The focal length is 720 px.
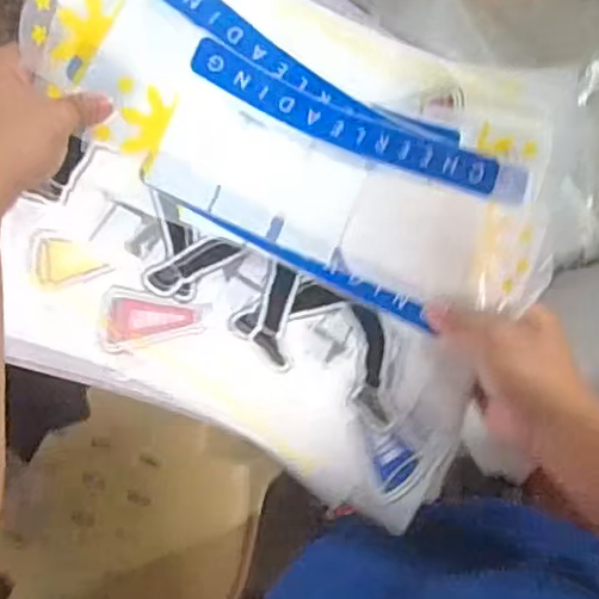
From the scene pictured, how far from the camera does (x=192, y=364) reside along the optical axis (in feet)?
1.887

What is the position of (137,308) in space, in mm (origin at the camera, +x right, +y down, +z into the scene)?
(-126, 7, 568)

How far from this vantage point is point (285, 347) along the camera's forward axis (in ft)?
1.839

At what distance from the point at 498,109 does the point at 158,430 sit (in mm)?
671

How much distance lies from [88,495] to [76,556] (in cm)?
8.3

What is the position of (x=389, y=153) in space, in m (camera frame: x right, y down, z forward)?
(0.069, -0.111, 0.541)

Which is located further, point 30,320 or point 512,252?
point 30,320

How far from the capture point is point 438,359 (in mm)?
500

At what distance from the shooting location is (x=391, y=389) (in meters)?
0.519

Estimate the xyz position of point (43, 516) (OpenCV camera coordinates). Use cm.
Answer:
(-35.3, 29.9, 100.7)

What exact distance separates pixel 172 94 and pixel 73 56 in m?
0.072

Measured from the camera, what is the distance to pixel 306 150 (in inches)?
21.78

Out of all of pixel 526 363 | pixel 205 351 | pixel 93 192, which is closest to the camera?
pixel 526 363

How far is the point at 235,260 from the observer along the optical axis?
22.34 inches

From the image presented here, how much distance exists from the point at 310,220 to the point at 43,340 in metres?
0.219

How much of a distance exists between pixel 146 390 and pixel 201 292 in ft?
0.294

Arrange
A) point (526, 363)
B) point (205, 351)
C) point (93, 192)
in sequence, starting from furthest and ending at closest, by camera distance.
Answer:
point (205, 351) > point (93, 192) > point (526, 363)

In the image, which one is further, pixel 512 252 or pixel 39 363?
pixel 39 363

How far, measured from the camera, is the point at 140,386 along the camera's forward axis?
576 mm

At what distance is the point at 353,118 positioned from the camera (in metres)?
0.563

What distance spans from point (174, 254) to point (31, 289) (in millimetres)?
107

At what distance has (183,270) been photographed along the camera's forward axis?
1.859 feet
